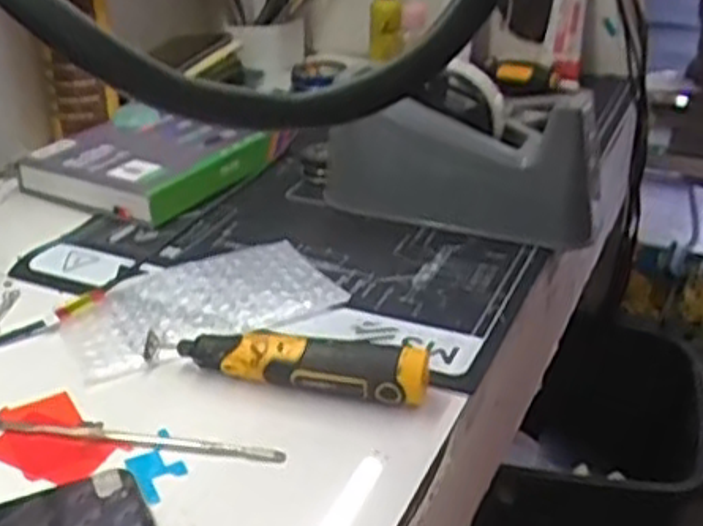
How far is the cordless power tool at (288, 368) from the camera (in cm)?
51.9
